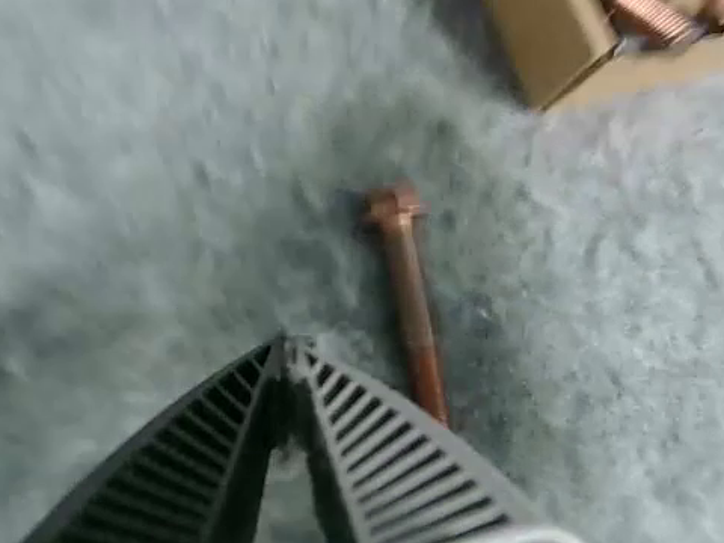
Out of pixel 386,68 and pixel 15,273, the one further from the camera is pixel 386,68.
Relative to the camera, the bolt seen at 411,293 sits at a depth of 19 centimeters.
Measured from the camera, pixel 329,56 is 22 centimeters away.
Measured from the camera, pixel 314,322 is 19 centimeters away.
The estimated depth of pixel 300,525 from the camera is 18 centimeters.
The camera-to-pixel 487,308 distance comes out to 21 centimeters.
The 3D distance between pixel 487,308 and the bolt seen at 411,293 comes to 3 centimeters.
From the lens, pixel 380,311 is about 20 centimeters away.
